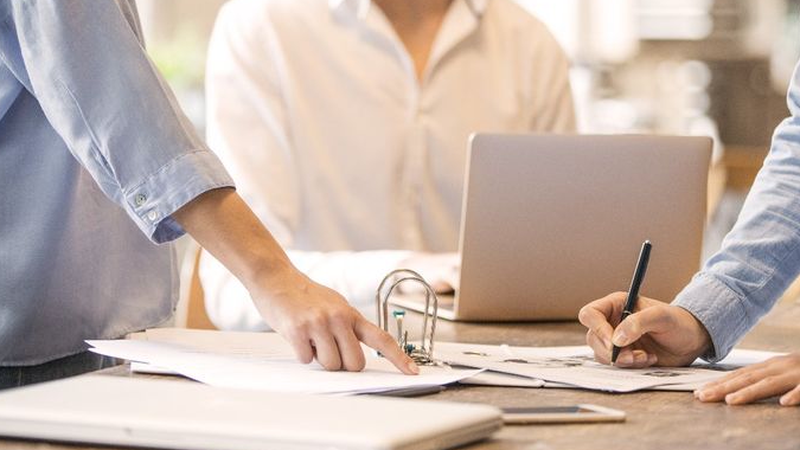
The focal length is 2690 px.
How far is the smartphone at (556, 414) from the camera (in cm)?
265.6
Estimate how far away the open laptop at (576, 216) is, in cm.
325.0
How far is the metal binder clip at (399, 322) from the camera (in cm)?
290.8
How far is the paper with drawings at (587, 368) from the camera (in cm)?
290.8
